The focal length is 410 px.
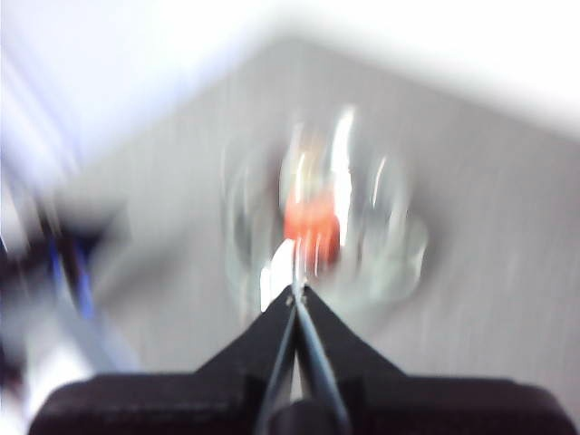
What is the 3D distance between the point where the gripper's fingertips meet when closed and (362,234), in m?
0.476

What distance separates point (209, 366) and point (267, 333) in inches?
0.68

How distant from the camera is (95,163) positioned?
812 mm

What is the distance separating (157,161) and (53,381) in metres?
0.412

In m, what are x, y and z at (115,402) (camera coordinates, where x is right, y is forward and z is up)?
(-0.023, 0.053, -0.024)

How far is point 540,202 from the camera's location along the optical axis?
0.626 metres

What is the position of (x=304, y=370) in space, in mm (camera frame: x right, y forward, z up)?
(2, 110, -41)

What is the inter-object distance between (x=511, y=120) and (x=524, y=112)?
28mm

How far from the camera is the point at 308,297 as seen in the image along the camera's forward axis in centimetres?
11.6

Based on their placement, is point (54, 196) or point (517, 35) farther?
point (54, 196)

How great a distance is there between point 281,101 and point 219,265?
39.5cm

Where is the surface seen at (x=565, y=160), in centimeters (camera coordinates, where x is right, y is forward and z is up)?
(43.6, 66.5, 9.0)

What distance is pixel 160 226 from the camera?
27.45 inches

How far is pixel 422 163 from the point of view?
0.704 m

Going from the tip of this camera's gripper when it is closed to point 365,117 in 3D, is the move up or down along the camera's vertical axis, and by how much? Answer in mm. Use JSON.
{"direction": "up", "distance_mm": 217}

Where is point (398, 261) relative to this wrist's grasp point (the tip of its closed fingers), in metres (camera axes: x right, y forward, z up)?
(0.117, 0.338, -0.026)

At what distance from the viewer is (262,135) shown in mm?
799

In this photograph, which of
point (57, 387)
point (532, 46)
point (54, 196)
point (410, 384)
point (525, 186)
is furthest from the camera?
point (54, 196)

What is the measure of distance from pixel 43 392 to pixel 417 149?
0.678 metres

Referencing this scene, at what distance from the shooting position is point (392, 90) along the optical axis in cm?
82.0

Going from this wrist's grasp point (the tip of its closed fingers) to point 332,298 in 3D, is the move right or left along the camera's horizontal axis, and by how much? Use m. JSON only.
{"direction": "right", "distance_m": 0.040}

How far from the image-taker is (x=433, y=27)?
0.832 meters

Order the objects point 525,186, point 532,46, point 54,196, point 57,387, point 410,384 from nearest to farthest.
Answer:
point 410,384 < point 57,387 < point 525,186 < point 532,46 < point 54,196

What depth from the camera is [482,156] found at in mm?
695

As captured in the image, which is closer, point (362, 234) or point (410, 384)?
point (410, 384)

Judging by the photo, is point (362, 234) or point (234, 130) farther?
point (234, 130)

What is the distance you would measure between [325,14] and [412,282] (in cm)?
70.6
